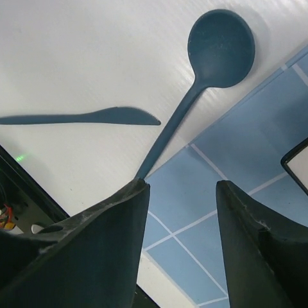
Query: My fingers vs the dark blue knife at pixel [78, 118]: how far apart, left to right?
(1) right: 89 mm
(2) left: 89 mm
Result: 2
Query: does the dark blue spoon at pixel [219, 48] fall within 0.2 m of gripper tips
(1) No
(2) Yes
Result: 2
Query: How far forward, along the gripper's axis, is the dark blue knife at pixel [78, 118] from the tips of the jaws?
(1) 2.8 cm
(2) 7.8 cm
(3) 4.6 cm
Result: 2
